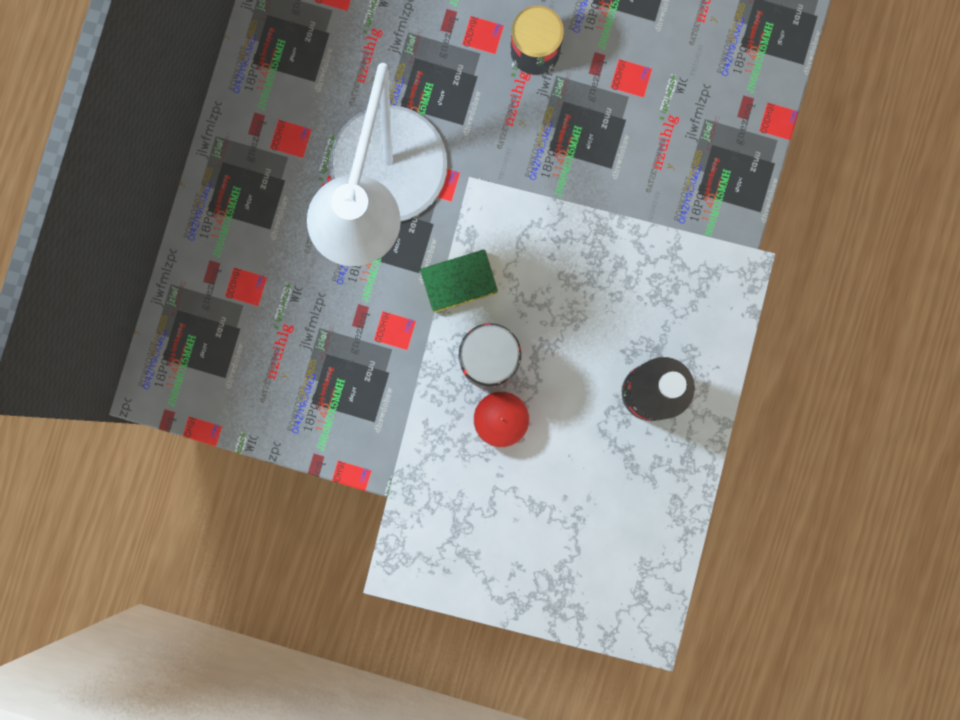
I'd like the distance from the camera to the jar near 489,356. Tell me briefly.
Maybe 2.29m.
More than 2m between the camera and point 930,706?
yes
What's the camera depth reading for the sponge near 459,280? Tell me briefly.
Maybe 2.41m.
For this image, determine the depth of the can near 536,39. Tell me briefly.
Roughly 2.33m.
